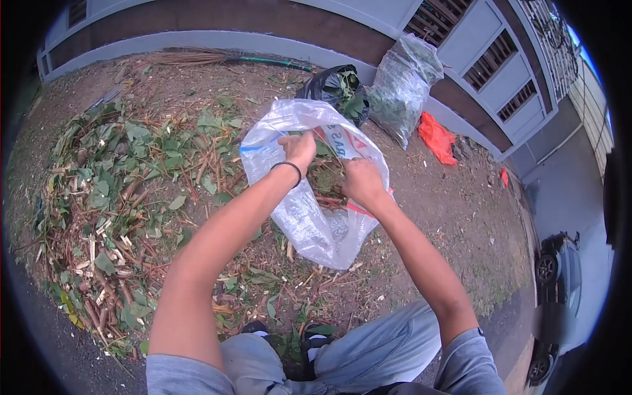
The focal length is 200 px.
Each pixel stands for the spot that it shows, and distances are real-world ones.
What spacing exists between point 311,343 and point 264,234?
0.42m

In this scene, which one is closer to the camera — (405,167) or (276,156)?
(276,156)

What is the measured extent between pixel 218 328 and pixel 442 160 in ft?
6.42

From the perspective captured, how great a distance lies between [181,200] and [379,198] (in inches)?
24.59

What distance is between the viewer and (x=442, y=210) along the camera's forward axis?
1193 mm

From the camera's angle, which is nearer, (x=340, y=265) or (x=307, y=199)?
(x=340, y=265)

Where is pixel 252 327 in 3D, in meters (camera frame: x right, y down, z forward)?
(-0.184, 0.403, 0.522)

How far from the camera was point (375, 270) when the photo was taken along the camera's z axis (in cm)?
80.6

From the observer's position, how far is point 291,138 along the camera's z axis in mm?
404

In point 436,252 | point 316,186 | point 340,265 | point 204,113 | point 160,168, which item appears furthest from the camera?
point 204,113

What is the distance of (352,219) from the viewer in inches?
16.78

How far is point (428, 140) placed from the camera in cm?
149.2

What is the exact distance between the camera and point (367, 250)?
2.719 ft

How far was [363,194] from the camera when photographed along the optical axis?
363 mm

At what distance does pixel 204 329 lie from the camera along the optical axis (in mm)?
164

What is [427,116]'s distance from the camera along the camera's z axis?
153.5cm

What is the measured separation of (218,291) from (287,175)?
480 mm

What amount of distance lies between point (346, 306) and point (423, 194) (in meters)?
0.87

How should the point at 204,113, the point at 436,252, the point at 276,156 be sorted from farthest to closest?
the point at 204,113 > the point at 276,156 > the point at 436,252

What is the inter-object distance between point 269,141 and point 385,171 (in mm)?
296

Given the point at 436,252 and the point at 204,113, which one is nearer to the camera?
the point at 436,252

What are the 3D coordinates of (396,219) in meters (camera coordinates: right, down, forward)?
(0.147, 0.036, 0.326)

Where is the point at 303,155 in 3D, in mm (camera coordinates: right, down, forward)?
(-13, -78, 357)
